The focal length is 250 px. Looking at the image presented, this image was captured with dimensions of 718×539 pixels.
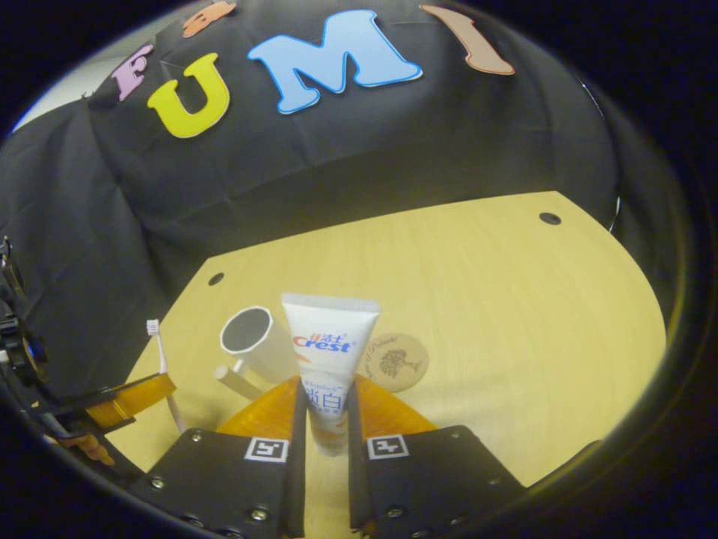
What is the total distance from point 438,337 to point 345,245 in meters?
0.33

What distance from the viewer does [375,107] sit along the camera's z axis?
0.43m

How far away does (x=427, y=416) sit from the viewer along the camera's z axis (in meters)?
0.20

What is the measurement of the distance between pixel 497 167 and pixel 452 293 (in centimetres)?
39.7

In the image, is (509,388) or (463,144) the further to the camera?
(463,144)

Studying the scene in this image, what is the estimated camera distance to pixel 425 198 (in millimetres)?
562

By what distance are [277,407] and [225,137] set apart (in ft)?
2.42

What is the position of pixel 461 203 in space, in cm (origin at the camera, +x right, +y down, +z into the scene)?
(25.9, -18.6, 54.4)

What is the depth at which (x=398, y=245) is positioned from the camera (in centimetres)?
48.8

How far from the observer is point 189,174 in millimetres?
583

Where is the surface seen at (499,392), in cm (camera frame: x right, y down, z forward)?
(15.9, 14.6, 19.6)

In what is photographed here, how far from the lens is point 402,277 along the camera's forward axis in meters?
0.41

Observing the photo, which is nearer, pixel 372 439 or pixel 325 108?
pixel 372 439

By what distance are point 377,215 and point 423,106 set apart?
0.34 m

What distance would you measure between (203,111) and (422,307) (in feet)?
2.68

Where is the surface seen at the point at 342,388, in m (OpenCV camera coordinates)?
(-0.006, 0.069, 0.110)

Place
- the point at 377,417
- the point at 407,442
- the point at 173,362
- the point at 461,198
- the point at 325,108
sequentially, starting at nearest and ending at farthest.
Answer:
the point at 407,442, the point at 377,417, the point at 173,362, the point at 325,108, the point at 461,198

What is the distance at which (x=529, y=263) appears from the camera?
333 millimetres

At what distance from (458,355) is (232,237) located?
0.75 m

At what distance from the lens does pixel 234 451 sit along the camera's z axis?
0.05 meters

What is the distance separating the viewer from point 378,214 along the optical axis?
612 millimetres

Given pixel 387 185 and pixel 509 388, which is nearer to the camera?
pixel 509 388

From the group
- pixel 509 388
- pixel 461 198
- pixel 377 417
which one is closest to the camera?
pixel 377 417
